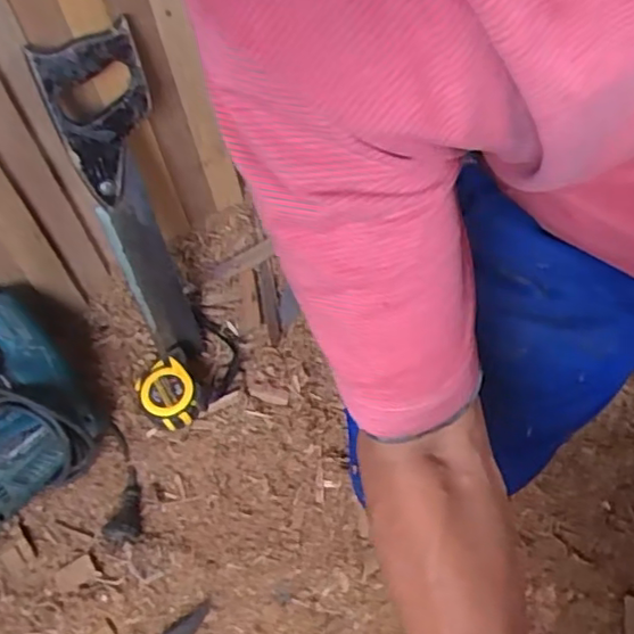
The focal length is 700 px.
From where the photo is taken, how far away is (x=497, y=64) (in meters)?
0.242

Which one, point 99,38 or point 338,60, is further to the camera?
point 99,38

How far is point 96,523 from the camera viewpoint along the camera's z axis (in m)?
0.693

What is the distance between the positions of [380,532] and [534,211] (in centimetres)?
27.0

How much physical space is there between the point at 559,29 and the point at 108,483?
0.622 m

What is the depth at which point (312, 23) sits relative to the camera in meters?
0.237

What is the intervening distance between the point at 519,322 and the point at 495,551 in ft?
0.716

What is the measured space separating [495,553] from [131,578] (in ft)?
1.357

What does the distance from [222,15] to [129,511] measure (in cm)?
54.4

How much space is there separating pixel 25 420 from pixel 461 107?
1.803ft

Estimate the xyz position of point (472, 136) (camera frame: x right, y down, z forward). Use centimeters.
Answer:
(6.1, -7.1, 27.0)

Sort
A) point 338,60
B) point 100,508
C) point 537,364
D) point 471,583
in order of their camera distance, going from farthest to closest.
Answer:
point 100,508
point 537,364
point 471,583
point 338,60

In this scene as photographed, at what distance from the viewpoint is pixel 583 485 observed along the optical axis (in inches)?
28.83

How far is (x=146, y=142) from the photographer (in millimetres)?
713

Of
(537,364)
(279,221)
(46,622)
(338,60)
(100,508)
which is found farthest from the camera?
(100,508)

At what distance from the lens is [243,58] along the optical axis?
0.816 ft

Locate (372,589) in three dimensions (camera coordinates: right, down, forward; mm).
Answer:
(54, 264, 678)

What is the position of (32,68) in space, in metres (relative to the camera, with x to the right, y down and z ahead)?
(-0.251, -0.219, 0.615)

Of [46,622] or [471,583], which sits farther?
[46,622]

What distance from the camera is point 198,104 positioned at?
2.367 ft

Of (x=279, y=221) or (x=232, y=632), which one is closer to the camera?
(x=279, y=221)

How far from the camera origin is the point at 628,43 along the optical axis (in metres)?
0.235

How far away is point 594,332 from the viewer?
52.6 centimetres
